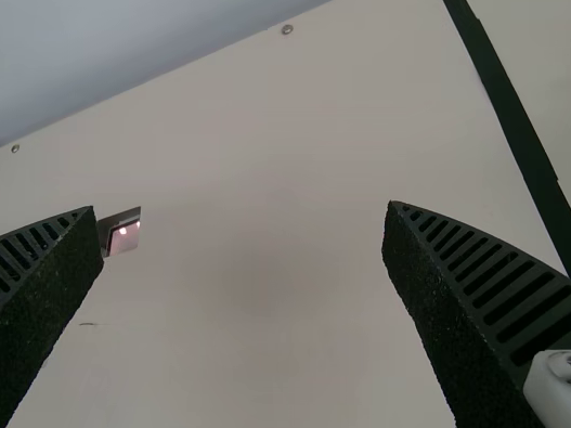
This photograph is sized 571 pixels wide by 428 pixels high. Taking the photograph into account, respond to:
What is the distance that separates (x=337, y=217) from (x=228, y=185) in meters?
0.12

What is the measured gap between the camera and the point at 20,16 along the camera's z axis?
1.712 feet

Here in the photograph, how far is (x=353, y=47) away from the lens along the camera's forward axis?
439 mm

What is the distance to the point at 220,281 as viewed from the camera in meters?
0.38

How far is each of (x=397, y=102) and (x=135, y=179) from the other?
29.3cm

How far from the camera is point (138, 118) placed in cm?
53.1

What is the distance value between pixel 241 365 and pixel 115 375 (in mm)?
128

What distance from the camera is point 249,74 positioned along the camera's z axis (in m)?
0.48

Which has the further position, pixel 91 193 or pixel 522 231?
pixel 91 193

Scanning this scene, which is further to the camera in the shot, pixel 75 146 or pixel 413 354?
pixel 75 146

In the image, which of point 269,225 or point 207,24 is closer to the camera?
point 269,225

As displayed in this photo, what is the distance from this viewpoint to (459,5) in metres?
0.41

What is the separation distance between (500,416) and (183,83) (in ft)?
1.72

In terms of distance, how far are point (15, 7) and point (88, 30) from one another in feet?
0.28

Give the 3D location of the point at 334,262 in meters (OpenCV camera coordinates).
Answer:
(0.039, 0.039, 0.342)

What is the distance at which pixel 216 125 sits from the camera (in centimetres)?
46.8

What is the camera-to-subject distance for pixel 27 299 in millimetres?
84

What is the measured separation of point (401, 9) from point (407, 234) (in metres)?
0.41

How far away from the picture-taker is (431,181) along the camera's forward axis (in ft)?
1.12

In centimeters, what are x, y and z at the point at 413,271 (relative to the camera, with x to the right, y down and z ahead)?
(3.1, 1.4, 10.3)

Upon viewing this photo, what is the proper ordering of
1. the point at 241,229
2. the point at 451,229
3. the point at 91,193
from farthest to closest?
the point at 91,193
the point at 241,229
the point at 451,229

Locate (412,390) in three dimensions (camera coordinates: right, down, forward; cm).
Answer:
(8.4, 11.7, 28.1)

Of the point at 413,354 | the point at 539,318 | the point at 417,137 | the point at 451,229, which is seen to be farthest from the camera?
the point at 417,137
